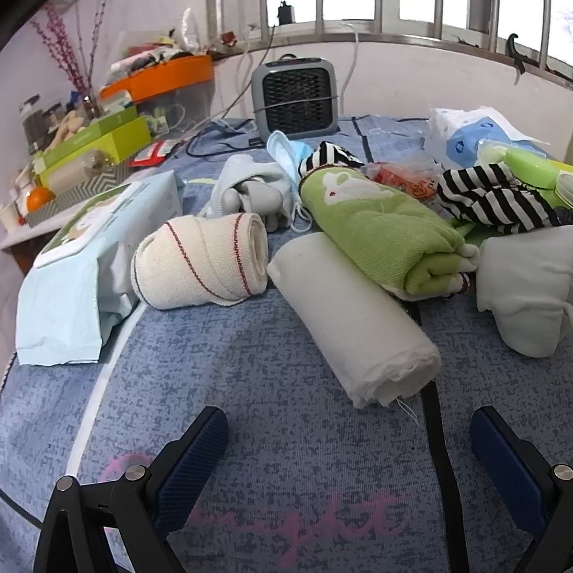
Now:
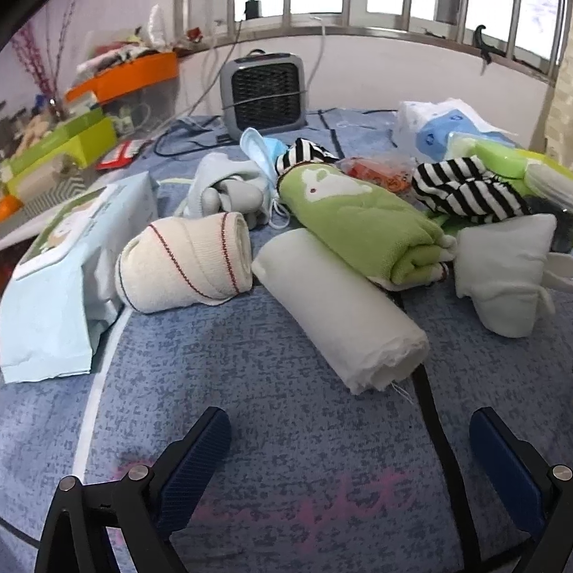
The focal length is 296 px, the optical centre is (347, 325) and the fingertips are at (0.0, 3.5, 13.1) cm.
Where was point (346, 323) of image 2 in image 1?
[353, 332]
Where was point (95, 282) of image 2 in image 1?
[111, 275]
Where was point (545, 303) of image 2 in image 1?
[571, 321]
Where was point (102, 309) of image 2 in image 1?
[117, 303]
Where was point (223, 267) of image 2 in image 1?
[234, 268]
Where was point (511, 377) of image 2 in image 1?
[528, 401]
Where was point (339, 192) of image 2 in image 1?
[358, 196]
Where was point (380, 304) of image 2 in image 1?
[391, 314]
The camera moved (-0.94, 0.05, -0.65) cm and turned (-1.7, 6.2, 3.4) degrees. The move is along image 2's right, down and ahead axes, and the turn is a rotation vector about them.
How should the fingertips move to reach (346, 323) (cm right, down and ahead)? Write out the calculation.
Match in image 1: (353, 332)
Lens distortion: small
Without the rotation = (353, 332) rotated by (1.7, -6.2, -3.4) degrees = (321, 324)
Disparity in x = 321 - 346 = -25 px
Pixels from centre = 321 - 347 = -26 px
Depth = (focal length · move right - pixels from centre · move ahead) / disparity = (296 · (-0.94) - (-26) · (-0.65)) / (-25) = (-278.24 - 16.9) / (-25) = -295.14 / (-25) = 11.8 cm
Right of the camera = (x - centre x) · depth / focal length = (346 - 347) · 11.8 / 296 = 0.0 cm
Down from the camera = (y - centre y) · depth / focal length = (323 - 325) · 11.8 / 296 = -0.1 cm
Offset = (right, down, depth) - fingertips = (0.0, -0.1, 11.8) - (0.0, 3.5, 13.1) = (0.0, -3.6, -1.3) cm
Between the fingers? no
